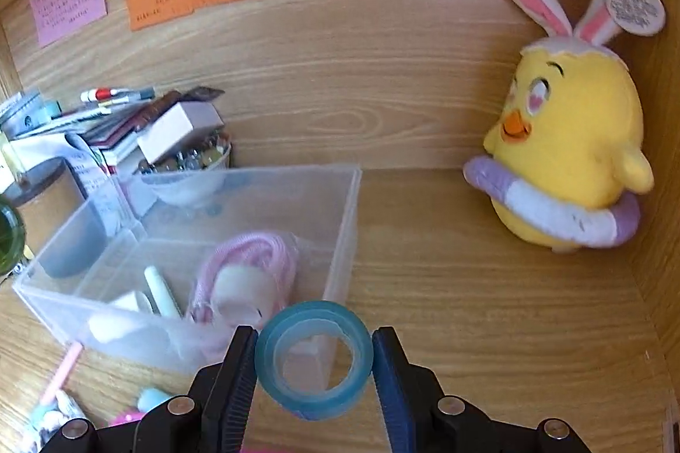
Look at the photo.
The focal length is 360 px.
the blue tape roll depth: 0.119 m.
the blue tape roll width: 0.038 m.
